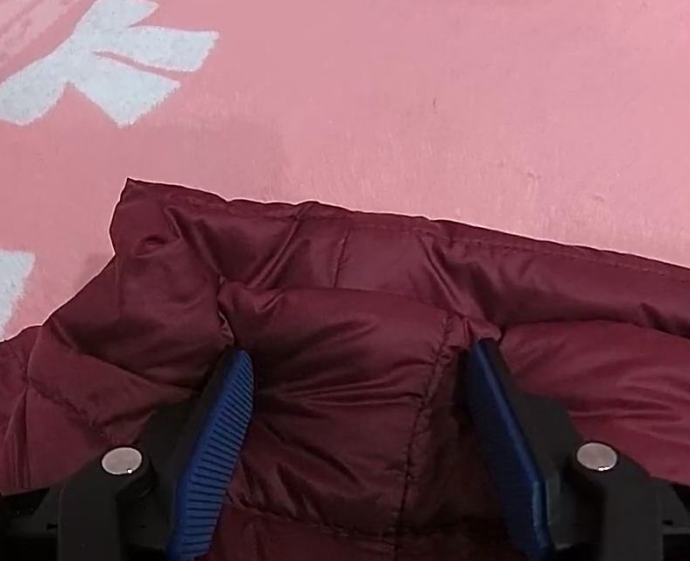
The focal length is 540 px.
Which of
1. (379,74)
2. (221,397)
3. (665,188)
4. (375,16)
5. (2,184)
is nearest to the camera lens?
(221,397)

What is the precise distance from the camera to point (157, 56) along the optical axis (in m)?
0.23

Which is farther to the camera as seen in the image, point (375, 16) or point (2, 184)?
point (375, 16)

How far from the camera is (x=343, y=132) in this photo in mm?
208

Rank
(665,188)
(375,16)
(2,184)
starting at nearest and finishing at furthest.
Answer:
(2,184), (665,188), (375,16)

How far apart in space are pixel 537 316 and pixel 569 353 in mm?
13

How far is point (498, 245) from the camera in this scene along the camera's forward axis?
132 millimetres

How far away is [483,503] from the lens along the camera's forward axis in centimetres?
10.3

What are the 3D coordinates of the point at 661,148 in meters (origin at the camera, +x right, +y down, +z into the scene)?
(0.150, -0.059, 0.218)

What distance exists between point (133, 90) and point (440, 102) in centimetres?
13.5

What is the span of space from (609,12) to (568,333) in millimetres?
267

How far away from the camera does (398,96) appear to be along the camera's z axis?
224mm

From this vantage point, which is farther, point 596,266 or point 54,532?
point 596,266

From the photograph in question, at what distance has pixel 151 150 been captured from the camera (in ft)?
0.63

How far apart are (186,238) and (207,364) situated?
0.107 ft

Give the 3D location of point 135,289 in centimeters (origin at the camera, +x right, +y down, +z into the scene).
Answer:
(-4.8, 0.3, 11.7)

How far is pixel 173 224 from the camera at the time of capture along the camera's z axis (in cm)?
12.8

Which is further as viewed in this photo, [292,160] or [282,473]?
[292,160]

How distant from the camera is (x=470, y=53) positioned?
0.25 meters

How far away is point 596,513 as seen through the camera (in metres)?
0.07

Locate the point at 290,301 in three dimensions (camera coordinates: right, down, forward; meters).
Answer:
(-0.012, 0.005, 0.120)

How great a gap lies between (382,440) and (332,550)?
0.03 m

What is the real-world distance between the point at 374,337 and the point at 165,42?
0.20m
